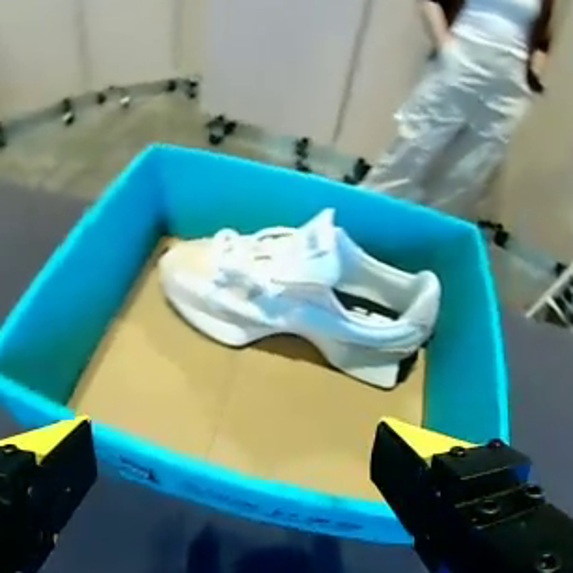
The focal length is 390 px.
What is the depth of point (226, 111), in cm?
210.2
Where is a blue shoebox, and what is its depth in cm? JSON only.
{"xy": [185, 195], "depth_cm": 44.8}
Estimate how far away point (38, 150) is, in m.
2.07
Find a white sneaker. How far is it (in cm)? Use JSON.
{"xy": [303, 280], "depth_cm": 32.3}
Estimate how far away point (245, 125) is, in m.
2.15
